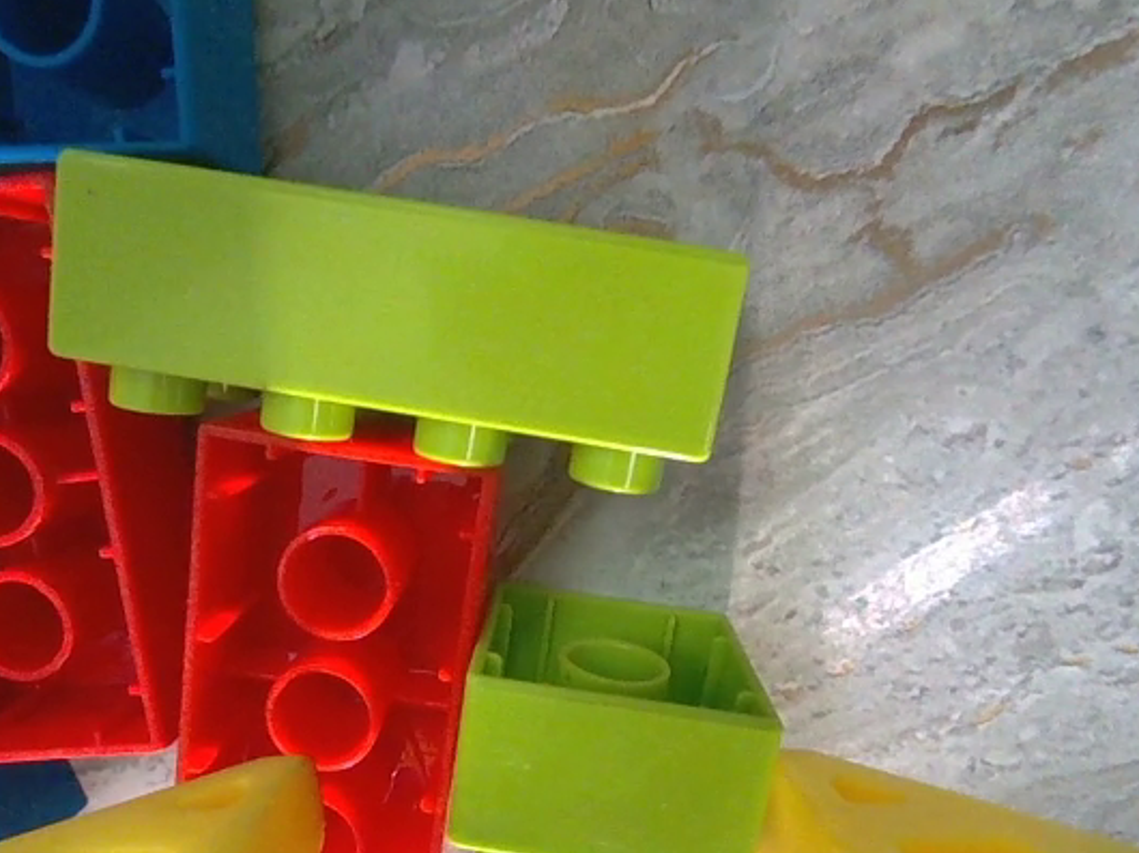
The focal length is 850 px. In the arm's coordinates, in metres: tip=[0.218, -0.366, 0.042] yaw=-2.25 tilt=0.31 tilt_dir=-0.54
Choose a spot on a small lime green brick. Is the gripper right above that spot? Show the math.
Small lime green brick: at (613, 750)
Spot straight below the gripper: (531, 799)
Offset right in the picture: about 0.008 m
Offset up in the picture: about 0.009 m
Picture right, in the arm's axes = (cos(yaw), sin(yaw)) = (cos(-2.25), sin(-2.25)) = (-0.628, -0.778)
Picture up, in the arm's axes = (-sin(yaw), cos(yaw)) = (0.778, -0.628)
Move = offset right * picture right + offset up * picture up = 0.008 * (-0.628, -0.778) + 0.009 * (0.778, -0.628) = (0.002, -0.012) m
Target = tip + move = (0.218, -0.366) + (0.002, -0.012) = (0.220, -0.378) m
Length of the move = sqrt(0.002^2 + (-0.012)^2) = 0.012 m
Lined up (within 0.02 m)? 0.012 < 0.02, so yes
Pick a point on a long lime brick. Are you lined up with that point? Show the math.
Long lime brick: at (392, 310)
Spot straight below the gripper: (531, 799)
Offset right in the picture: about -0.013 m
Offset up in the picture: about 0.053 m
Picture right, in the arm's axes = (cos(yaw), sin(yaw)) = (cos(-2.25), sin(-2.25)) = (-0.628, -0.778)
Picture up, in the arm's axes = (-sin(yaw), cos(yaw)) = (0.778, -0.628)
Move = offset right * picture right + offset up * picture up = -0.013 * (-0.628, -0.778) + 0.053 * (0.778, -0.628) = (0.049, -0.023) m
Target = tip + move = (0.218, -0.366) + (0.049, -0.023) = (0.267, -0.389) m
Length of the move = sqrt(0.049^2 + (-0.023)^2) = 0.054 m
Lined up (within 0.02 m)? 0.054 >= 0.02, so no
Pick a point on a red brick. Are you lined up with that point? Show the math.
Red brick: at (327, 654)
Spot straight below the gripper: (531, 799)
Offset right in the picture: about -0.024 m
Offset up in the picture: about 0.015 m
Picture right, in the arm's axes = (cos(yaw), sin(yaw)) = (cos(-2.25), sin(-2.25)) = (-0.628, -0.778)
Picture up, in the arm's axes = (-sin(yaw), cos(yaw)) = (0.778, -0.628)
Move = offset right * picture right + offset up * picture up = -0.024 * (-0.628, -0.778) + 0.015 * (0.778, -0.628) = (0.027, 0.009) m
Target = tip + move = (0.218, -0.366) + (0.027, 0.009) = (0.245, -0.357) m
Length of the move = sqrt(0.027^2 + 0.009^2) = 0.028 m
Lined up (within 0.02 m)? 0.028 >= 0.02, so no
